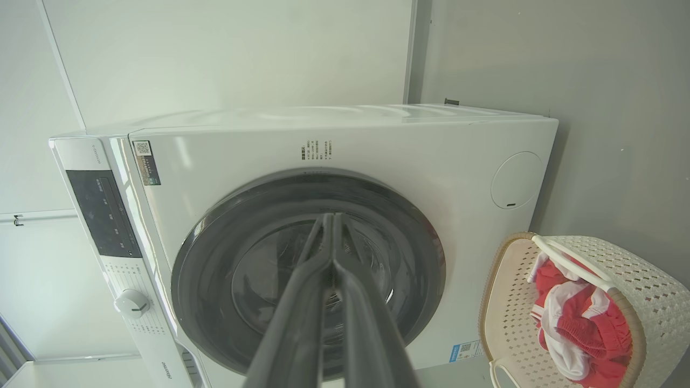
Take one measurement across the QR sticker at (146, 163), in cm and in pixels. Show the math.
Physical size ≈ 6.5 cm
Edge pixels: (140, 140), (152, 184)
Apparent size = √((152 - 140)² + (184 - 140)²) = 46 px
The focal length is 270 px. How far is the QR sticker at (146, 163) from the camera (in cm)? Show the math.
Distance from the camera = focal length × physical size / apparent size = 270 × 6.5 / 46 = 38.2 cm
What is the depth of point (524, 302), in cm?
49.5
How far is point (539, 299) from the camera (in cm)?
47.0
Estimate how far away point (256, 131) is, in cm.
38.9
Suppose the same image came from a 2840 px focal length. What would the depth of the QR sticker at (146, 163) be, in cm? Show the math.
Distance from the camera = focal length × physical size / apparent size = 2840 × 6.5 / 46 = 401.3 cm
